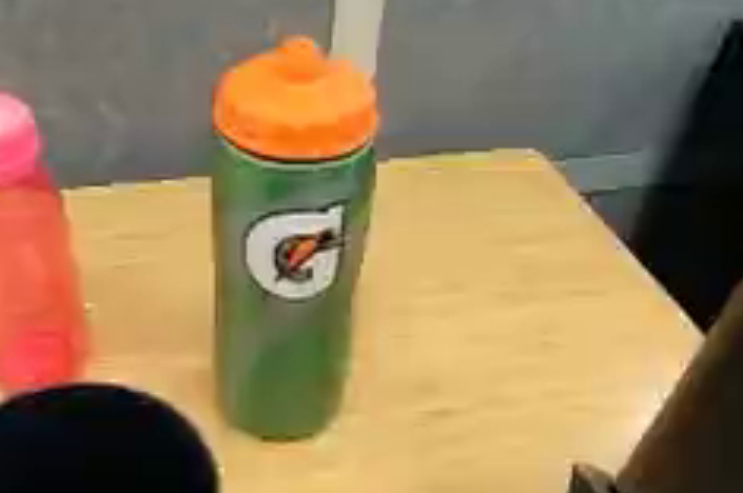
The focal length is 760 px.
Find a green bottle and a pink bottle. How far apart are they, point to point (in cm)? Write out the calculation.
Green bottle: at (295, 109), depth ≈ 30.7 cm
Pink bottle: at (1, 219), depth ≈ 37.3 cm
Offset across the image ≈ 14.8 cm
Depth offset = 37.3 − 30.7 = 6.6 cm
Total distance = √(offset across the image² + depth offset²) = √(14.8² + 6.6²) = 16.2 cm
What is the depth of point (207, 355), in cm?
48.7
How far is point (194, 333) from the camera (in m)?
0.503
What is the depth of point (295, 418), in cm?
42.2
